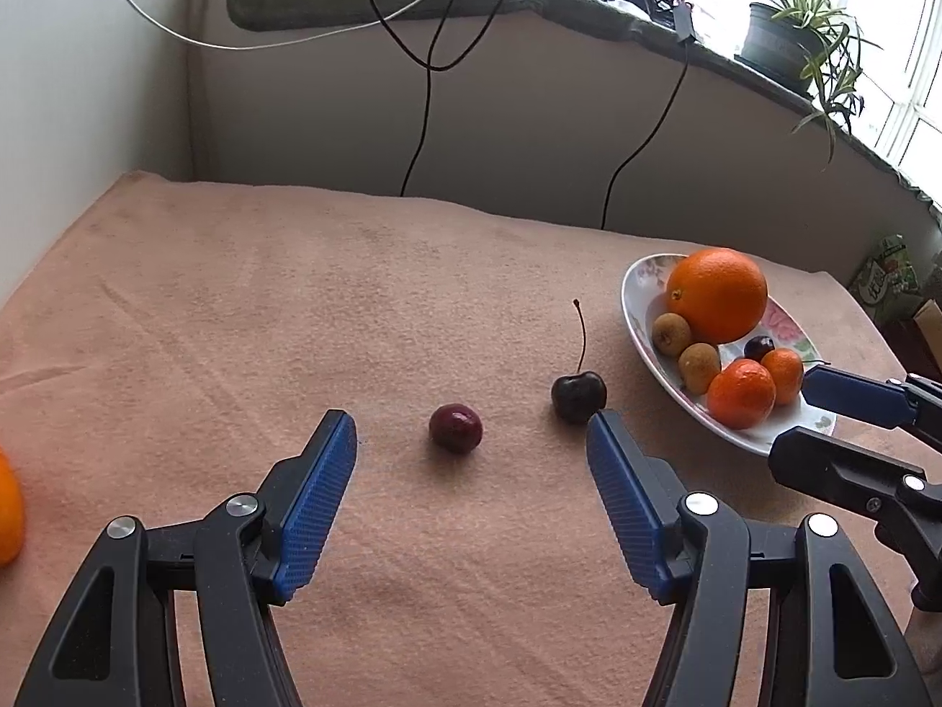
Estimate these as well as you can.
<question>I'd like to know the distance between the peach cloth at x=263, y=314 and the potted plant at x=799, y=32.
A: 68 centimetres
B: 33 centimetres</question>
<answer>A</answer>
<question>which one closer to camera, the peach cloth at x=263, y=314 or the red cherry at x=457, y=428?
A: the red cherry
B: the peach cloth</question>
<answer>A</answer>
<question>Which is closest to the camera between the dark stemmed cherry at x=580, y=397 and the potted plant at x=799, y=32?
A: the dark stemmed cherry
B: the potted plant</question>
<answer>A</answer>
